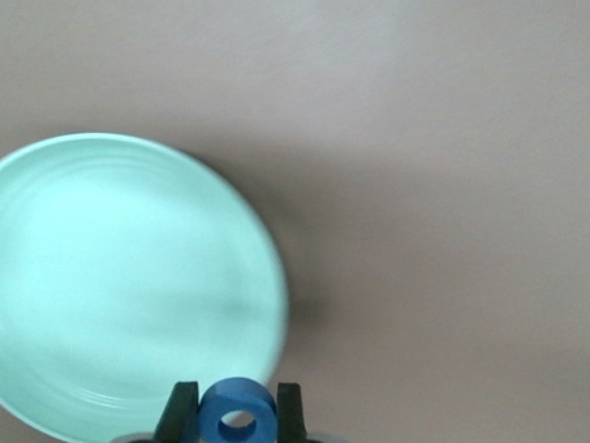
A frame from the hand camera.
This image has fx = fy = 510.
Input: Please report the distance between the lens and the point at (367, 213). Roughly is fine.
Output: 30 cm
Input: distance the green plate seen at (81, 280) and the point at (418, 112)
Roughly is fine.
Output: 22 cm
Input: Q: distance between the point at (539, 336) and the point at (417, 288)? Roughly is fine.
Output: 9 cm
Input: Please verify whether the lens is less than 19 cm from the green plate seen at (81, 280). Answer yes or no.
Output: No
